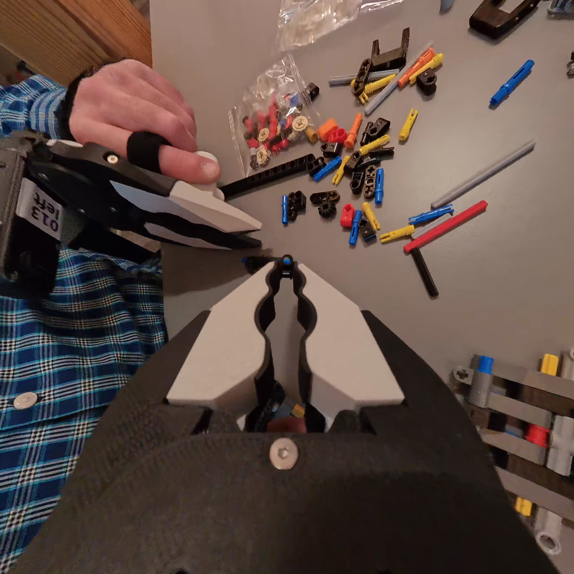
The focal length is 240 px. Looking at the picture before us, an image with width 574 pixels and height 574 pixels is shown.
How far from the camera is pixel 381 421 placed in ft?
0.19

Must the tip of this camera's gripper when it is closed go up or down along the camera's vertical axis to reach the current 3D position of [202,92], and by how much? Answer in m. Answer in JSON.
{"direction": "up", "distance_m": 0.215}

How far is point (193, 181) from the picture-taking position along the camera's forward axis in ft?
0.57

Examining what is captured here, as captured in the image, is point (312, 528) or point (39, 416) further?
point (39, 416)

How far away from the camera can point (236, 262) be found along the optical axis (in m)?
0.22

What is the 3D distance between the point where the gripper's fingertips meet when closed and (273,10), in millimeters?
283

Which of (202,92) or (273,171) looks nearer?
(273,171)

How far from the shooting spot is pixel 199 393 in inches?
2.54

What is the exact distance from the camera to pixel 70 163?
151 mm

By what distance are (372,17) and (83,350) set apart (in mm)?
345

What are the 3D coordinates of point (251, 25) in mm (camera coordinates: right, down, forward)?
(-38, -281, 259)

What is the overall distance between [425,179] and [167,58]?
0.40 m

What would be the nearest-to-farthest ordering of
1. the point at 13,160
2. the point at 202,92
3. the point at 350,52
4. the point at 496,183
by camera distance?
the point at 496,183
the point at 13,160
the point at 350,52
the point at 202,92

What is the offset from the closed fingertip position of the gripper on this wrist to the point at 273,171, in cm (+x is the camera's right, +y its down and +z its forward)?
(-1.2, -8.5, 5.6)

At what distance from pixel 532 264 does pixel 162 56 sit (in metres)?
0.49

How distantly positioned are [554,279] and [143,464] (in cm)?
18.2

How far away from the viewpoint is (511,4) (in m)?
0.15

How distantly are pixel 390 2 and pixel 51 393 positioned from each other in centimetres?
37.0

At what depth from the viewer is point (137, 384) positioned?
0.07 meters

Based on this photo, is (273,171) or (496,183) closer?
(496,183)

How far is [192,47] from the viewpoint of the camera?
308 mm

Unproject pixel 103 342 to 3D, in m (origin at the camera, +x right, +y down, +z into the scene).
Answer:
(-0.151, 0.046, 0.199)

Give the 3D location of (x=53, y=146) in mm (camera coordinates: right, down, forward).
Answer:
(-145, -87, 149)

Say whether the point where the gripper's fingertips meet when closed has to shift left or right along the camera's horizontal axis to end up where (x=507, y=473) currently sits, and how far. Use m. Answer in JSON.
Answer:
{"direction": "right", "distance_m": 0.100}

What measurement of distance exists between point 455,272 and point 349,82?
169 millimetres

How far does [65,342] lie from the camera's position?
0.600 ft

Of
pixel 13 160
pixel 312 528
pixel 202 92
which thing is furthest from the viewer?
pixel 202 92
